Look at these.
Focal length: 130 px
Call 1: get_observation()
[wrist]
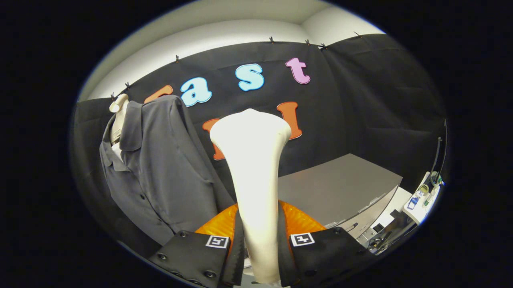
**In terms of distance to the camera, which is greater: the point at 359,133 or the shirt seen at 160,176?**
point at 359,133

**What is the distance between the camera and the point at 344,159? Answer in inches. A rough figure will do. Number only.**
19

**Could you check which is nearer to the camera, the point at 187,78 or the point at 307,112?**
point at 187,78

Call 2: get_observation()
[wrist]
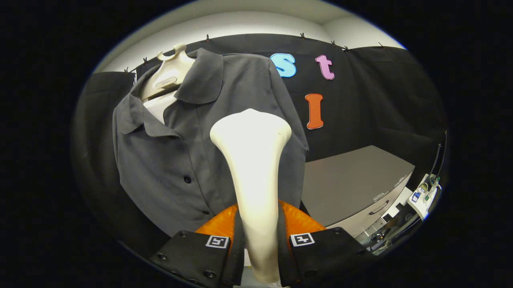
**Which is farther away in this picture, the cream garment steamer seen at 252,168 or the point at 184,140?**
point at 184,140

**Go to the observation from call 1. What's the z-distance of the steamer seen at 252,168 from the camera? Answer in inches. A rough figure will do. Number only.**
4

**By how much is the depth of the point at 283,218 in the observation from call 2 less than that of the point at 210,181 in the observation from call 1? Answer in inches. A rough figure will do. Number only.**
6

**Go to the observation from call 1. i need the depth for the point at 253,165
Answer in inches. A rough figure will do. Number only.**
4

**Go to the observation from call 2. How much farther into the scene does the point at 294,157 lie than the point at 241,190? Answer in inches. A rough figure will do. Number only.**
5

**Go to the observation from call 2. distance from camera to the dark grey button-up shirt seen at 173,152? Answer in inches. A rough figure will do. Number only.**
7

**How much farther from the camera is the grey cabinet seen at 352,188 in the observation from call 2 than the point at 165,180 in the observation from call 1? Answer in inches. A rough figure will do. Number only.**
3

